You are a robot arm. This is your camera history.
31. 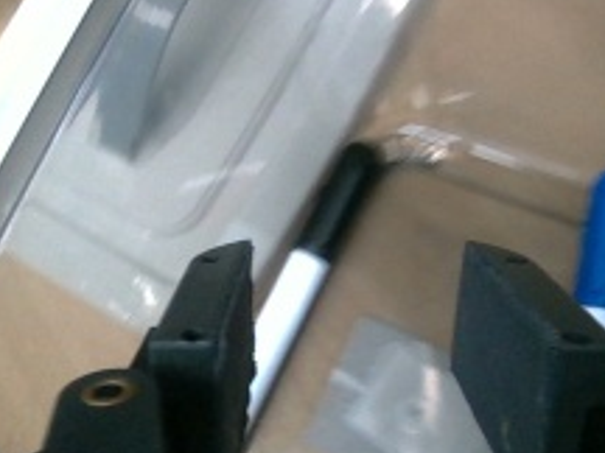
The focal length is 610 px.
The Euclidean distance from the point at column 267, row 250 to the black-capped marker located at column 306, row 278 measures 2.3 cm.
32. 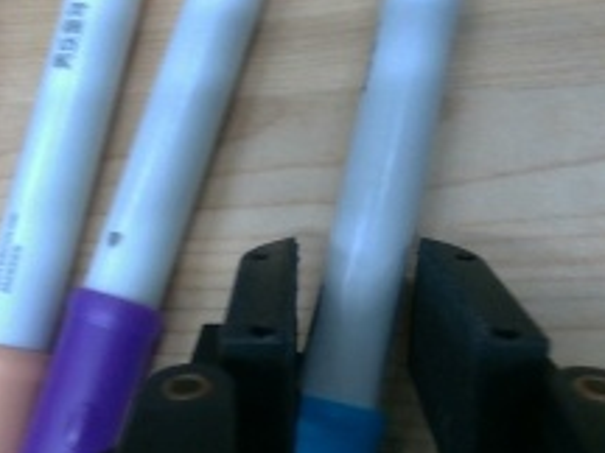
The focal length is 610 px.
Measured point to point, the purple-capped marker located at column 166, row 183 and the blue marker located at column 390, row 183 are 4.1 cm apart.
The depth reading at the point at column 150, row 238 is 11.1 cm.
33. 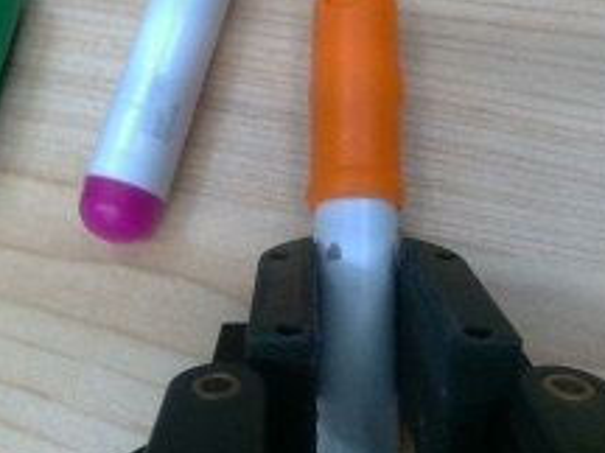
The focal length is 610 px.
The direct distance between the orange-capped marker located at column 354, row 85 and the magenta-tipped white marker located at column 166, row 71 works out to 4.0 cm.
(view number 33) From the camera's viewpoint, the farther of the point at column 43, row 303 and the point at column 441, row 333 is the point at column 43, row 303.
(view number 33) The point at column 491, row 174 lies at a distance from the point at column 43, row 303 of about 9.1 cm.
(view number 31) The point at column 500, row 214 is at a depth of 22.2 cm.
